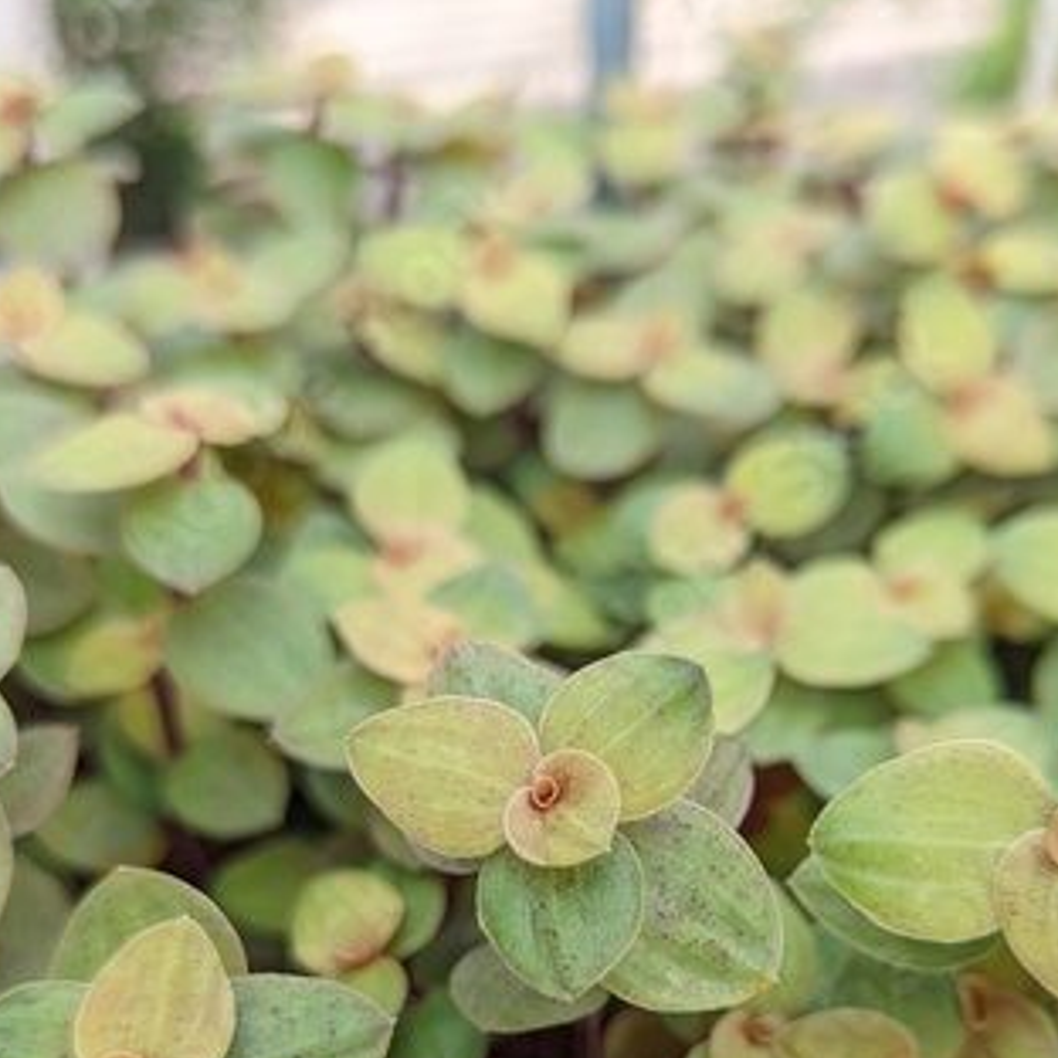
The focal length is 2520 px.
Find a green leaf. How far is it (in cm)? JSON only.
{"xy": [930, 835], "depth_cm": 15.8}
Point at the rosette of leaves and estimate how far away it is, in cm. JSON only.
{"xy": [581, 825], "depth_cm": 15.5}
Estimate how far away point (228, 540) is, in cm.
19.0
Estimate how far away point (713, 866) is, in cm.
15.8
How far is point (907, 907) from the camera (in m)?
0.157
